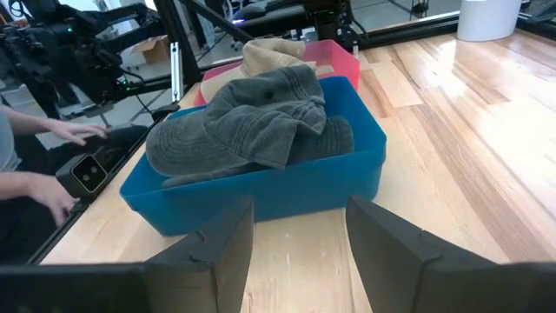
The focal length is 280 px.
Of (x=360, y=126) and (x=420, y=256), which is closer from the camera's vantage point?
(x=420, y=256)

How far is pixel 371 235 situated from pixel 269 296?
0.164m

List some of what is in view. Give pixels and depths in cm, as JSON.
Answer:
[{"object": "grey hat", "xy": [251, 117], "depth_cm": 25.4}, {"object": "blue bin", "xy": [287, 186], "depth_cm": 24.8}]

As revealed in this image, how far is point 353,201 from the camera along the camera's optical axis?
99 mm

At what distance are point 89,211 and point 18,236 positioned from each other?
0.290ft

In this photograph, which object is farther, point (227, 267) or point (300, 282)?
point (300, 282)

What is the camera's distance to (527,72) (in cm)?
40.8

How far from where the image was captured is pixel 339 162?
8.96 inches

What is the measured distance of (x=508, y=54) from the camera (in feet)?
1.549

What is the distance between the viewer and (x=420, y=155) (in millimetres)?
315

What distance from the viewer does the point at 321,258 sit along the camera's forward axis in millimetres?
237

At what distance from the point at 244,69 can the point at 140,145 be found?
0.764 ft

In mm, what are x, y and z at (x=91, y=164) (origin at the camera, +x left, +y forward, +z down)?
(260, 394, 9)

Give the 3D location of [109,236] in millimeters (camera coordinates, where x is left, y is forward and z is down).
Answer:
(190, 320, 89)

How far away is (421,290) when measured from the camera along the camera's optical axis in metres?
0.062

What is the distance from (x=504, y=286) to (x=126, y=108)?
2.925ft

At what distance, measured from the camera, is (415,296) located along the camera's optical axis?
64 millimetres

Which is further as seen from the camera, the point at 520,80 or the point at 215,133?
the point at 520,80
